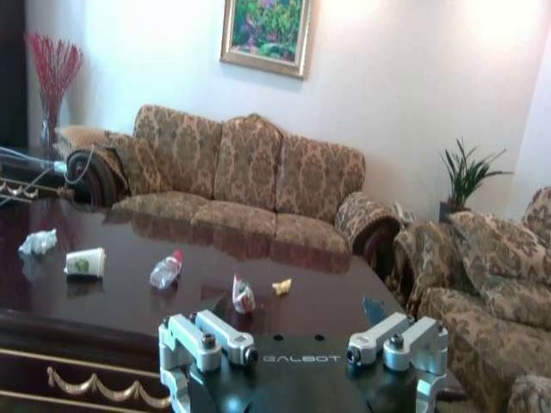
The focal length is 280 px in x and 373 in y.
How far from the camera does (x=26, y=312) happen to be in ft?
2.19

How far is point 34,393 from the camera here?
28.87 inches

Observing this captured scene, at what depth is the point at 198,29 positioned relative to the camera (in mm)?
2559

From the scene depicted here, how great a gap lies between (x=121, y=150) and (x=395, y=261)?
1.97m

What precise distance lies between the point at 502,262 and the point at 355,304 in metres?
0.84

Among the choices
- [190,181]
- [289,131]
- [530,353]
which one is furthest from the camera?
[289,131]

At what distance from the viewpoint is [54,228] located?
3.663 ft

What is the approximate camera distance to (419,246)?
1.60 m

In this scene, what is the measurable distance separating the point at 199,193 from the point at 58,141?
1.17m

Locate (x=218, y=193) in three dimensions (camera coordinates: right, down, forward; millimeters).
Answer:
(-515, -111, 2385)

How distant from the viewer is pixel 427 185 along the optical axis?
2.73 metres

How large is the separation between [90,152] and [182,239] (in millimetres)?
1040

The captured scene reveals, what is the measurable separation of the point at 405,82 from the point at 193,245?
7.651ft

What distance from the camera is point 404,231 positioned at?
1669 millimetres

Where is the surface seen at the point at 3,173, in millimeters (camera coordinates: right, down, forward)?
(-1867, -187, 1882)

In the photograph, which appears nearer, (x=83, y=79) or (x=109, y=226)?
(x=109, y=226)

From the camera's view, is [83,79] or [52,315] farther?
[83,79]

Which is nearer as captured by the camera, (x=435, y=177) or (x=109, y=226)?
(x=109, y=226)

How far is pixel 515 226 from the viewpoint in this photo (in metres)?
1.48

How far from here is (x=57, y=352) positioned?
27.69 inches

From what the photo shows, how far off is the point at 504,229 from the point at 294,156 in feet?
4.84

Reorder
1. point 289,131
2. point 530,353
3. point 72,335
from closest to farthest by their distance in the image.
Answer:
point 72,335
point 530,353
point 289,131

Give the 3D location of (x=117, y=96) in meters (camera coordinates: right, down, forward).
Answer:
(-1.520, -0.804, 2.620)
